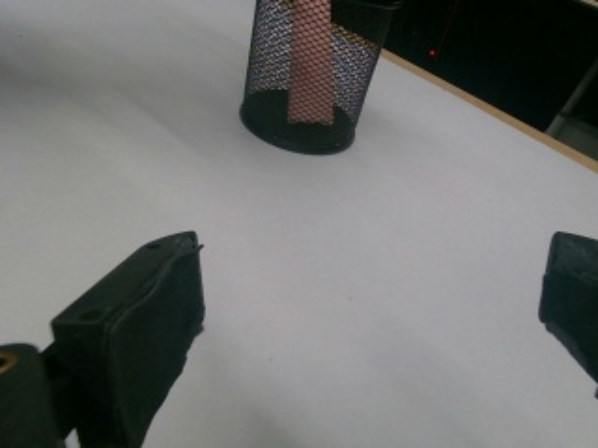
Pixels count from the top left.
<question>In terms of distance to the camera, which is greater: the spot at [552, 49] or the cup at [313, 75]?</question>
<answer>the spot at [552, 49]</answer>
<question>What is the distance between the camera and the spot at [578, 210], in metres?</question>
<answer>approx. 0.294 m</answer>
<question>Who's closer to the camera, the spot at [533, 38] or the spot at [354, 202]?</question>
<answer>the spot at [354, 202]</answer>
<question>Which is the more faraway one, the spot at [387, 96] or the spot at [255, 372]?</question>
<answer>the spot at [387, 96]</answer>
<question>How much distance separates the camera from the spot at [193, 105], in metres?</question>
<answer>approx. 0.283 m</answer>
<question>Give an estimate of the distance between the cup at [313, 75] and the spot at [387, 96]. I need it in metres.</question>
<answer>approx. 0.169 m</answer>
